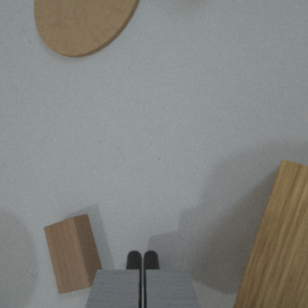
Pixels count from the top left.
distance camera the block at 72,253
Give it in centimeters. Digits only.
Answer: 16.1
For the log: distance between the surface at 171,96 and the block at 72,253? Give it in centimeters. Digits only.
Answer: 10.6
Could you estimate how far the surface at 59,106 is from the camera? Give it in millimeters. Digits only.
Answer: 192
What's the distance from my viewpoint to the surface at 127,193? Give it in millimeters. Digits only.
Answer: 167
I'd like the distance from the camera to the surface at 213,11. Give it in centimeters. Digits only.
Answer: 15.5
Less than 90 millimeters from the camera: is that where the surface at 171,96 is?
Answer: No
